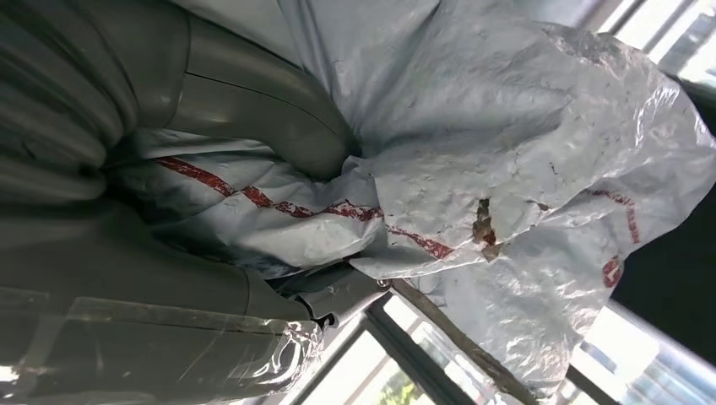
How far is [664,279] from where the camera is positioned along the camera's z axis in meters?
0.209

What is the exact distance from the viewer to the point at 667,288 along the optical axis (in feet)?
0.678

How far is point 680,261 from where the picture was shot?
20.8cm

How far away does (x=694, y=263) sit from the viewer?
0.205 metres
